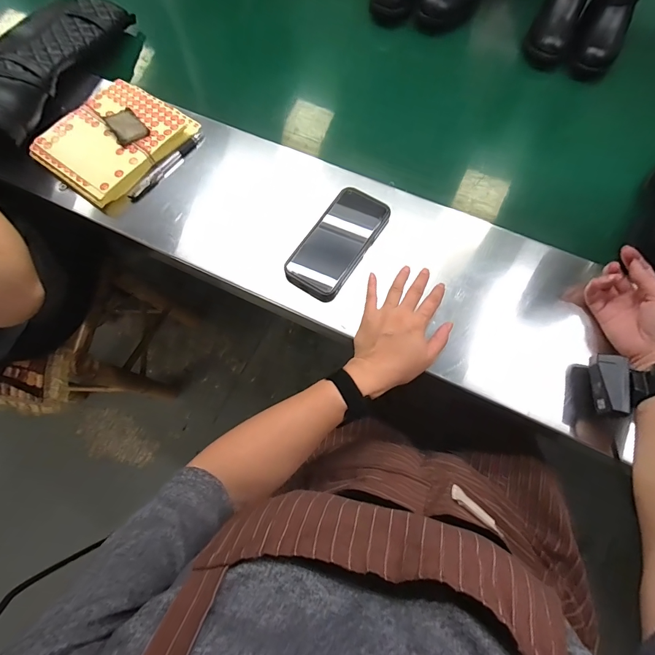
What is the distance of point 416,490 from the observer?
41.5 cm

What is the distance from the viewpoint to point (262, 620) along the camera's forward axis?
0.204 meters

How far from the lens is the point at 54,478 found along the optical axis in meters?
1.090

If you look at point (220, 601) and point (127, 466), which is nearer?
point (220, 601)

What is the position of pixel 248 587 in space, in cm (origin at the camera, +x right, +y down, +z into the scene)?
(-4.9, 16.0, 22.1)

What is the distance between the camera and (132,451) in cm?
115.1

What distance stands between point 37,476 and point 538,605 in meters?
1.325

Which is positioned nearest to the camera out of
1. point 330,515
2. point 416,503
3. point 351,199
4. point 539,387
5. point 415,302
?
point 330,515

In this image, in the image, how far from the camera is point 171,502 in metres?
0.322

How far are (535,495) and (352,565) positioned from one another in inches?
13.53

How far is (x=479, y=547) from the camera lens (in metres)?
0.245

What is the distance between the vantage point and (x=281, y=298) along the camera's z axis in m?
2.149

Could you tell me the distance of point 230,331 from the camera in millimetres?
1247

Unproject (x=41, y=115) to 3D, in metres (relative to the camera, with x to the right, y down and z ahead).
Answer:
(-0.464, -0.344, 0.582)

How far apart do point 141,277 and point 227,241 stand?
968 millimetres

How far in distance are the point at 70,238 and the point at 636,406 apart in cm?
98.9

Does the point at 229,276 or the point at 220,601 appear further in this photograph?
the point at 229,276

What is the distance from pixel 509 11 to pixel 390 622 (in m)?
1.549

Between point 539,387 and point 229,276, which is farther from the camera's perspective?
point 229,276

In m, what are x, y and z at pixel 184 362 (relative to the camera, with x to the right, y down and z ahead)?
(-0.487, 0.120, 1.221)

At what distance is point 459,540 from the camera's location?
0.804 feet

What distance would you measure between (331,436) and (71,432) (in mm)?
987

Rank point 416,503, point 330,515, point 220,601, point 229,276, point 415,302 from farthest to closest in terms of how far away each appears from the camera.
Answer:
1. point 229,276
2. point 415,302
3. point 416,503
4. point 330,515
5. point 220,601
